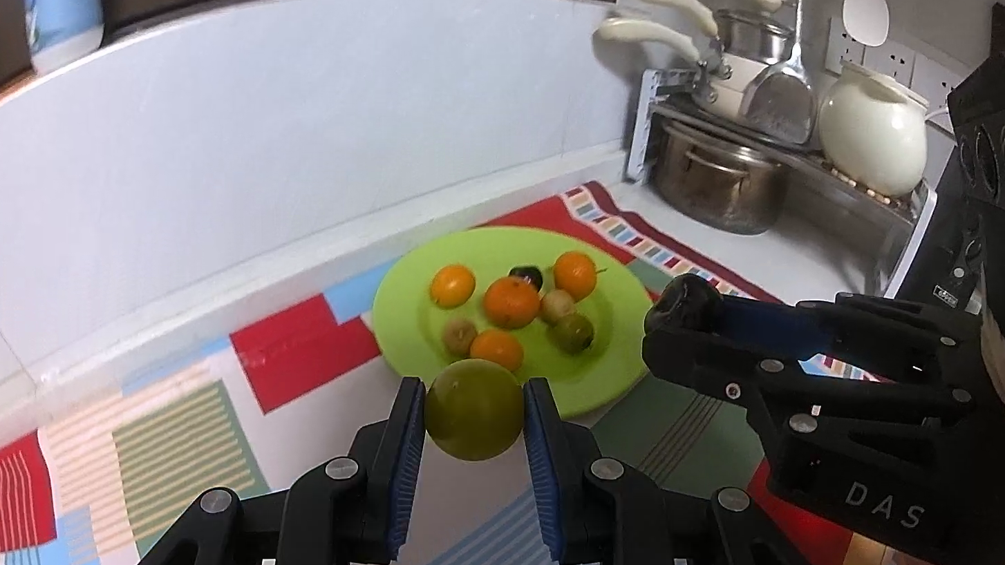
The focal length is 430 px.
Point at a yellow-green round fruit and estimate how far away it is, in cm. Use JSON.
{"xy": [476, 403], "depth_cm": 10.5}
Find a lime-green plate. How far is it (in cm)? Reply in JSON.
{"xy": [407, 322], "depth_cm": 30.7}
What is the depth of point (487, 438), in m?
0.105
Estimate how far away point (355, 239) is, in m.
0.343
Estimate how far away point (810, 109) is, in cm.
34.1
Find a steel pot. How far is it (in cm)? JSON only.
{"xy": [726, 185], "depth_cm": 42.7}
